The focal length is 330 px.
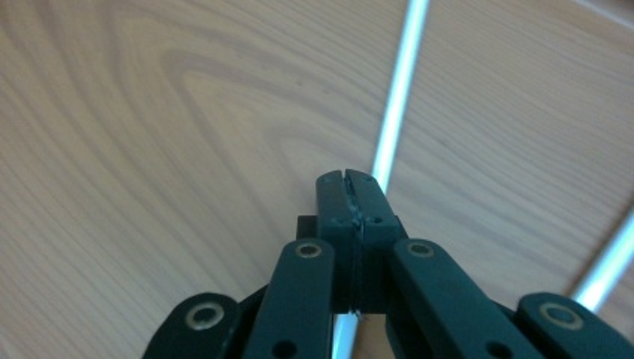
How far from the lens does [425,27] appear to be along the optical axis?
12.7cm

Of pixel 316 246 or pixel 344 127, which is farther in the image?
pixel 344 127

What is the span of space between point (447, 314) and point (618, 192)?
0.309ft

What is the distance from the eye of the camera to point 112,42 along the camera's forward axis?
15.1 cm

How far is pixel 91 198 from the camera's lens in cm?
13.5

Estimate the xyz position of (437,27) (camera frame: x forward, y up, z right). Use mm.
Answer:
(126, 59, 47)

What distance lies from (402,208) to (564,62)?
0.079 meters

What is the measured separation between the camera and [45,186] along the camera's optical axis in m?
0.140

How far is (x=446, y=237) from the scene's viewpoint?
10.9 centimetres

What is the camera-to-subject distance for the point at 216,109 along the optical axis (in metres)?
0.134

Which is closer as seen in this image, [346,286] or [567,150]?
[346,286]

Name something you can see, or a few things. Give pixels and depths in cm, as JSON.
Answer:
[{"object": "chopstick", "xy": [396, 96], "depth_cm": 12.2}]

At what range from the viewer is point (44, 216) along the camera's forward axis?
0.137 metres

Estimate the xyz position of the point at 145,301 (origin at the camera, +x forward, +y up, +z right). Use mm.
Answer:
(122, -46, -64)

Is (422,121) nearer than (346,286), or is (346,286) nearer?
(346,286)

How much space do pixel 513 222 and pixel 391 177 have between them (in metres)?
0.042

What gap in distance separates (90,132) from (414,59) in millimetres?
141

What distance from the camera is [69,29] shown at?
0.157 m
